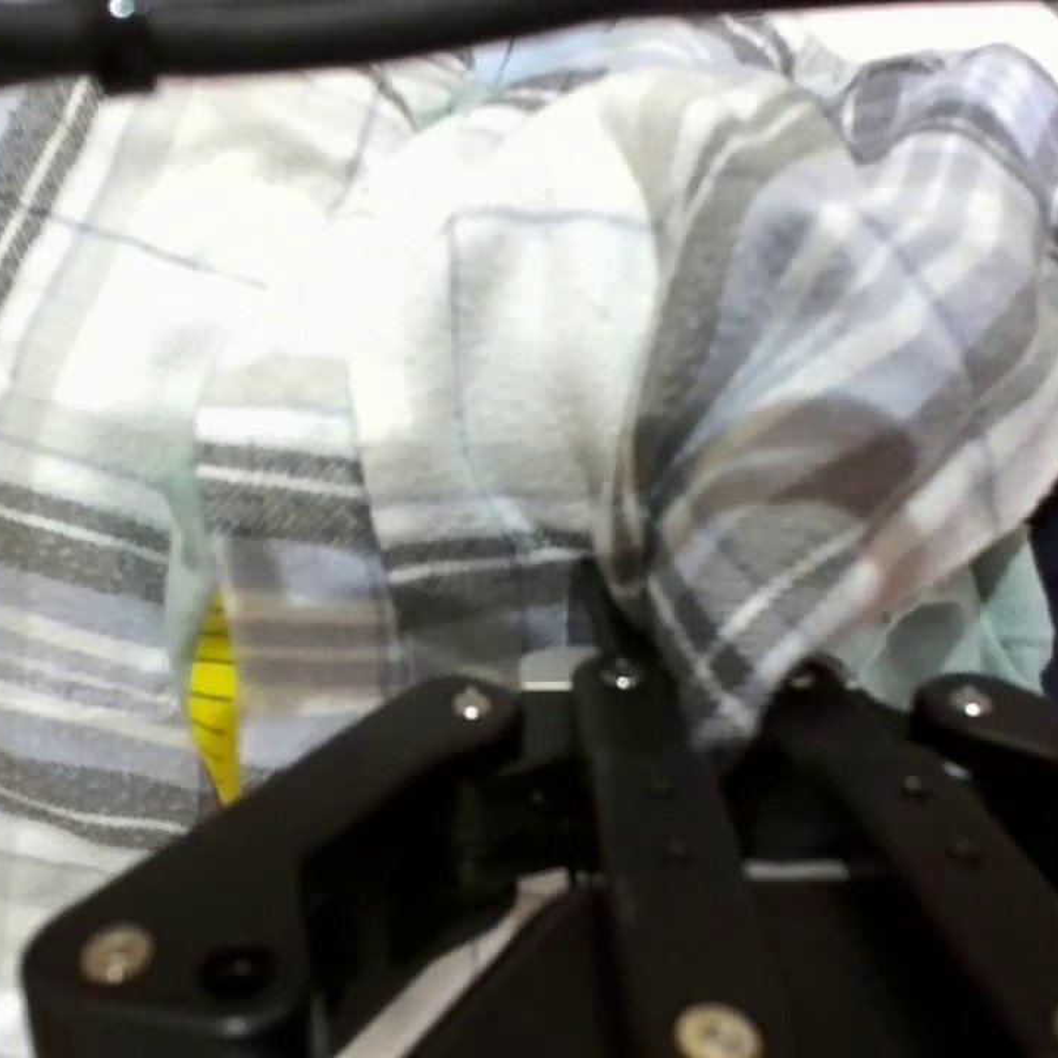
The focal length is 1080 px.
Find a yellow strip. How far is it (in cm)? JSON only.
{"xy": [212, 670], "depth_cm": 17.1}
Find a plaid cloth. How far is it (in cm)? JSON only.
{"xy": [337, 343], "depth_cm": 14.8}
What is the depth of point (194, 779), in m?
0.180
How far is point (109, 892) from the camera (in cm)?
9.2
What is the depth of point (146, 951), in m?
0.085
